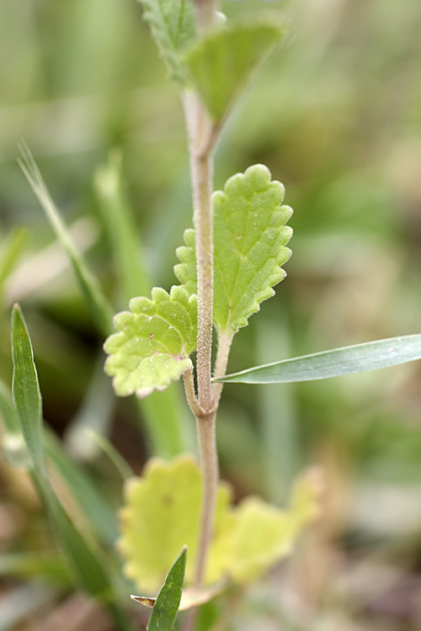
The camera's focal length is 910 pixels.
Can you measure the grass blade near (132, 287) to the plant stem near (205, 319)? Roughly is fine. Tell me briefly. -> I get 7 centimetres.
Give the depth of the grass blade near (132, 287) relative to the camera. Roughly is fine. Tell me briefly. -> Approximately 16 centimetres.
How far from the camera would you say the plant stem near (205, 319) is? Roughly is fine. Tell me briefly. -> Somewhere near 9 centimetres.
